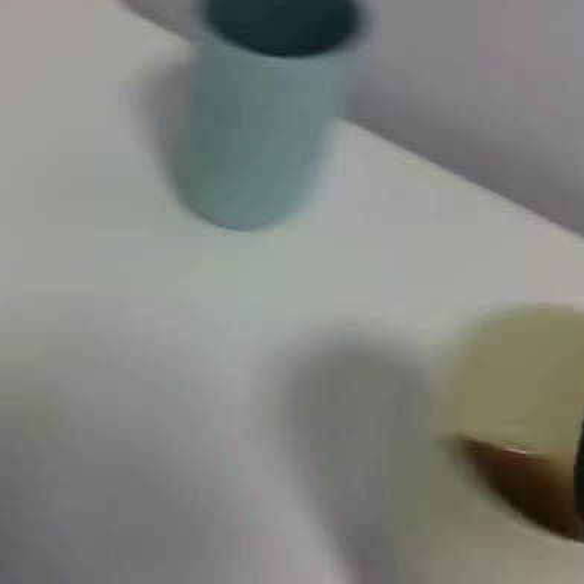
sideways alignment to the blue-sleeved cup - 4.5 cm right
the blue-sleeved cup observed depth - 39.7 cm
